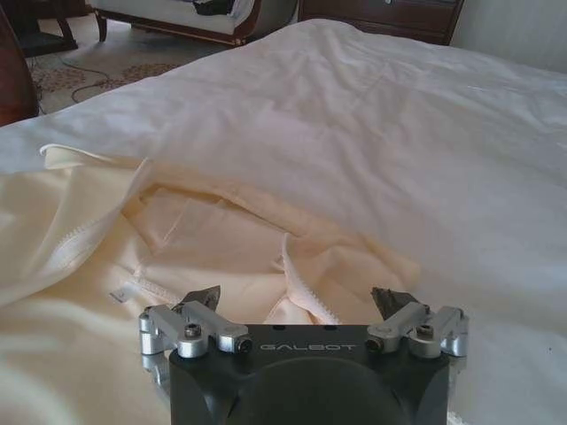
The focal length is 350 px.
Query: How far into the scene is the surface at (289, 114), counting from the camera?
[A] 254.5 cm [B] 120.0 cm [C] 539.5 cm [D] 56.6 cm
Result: D
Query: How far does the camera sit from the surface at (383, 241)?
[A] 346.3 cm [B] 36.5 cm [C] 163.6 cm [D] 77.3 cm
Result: B
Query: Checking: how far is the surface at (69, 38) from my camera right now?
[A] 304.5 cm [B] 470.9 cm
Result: A
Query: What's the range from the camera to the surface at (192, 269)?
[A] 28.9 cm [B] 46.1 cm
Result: A
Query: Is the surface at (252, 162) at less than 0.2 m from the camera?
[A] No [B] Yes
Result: A
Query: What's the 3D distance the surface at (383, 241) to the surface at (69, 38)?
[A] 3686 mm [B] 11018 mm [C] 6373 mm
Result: A
